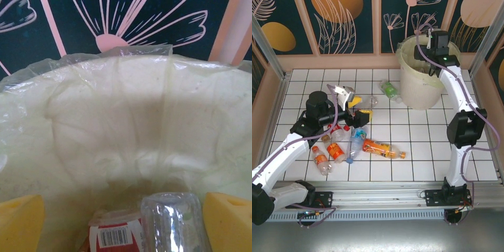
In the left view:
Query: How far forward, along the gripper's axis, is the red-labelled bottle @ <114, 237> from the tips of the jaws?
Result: Approx. 7.1 centimetres.
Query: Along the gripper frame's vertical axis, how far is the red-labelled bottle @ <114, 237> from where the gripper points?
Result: 12.1 centimetres down.
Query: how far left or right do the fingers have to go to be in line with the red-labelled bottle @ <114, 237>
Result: 0.7 centimetres to the left.
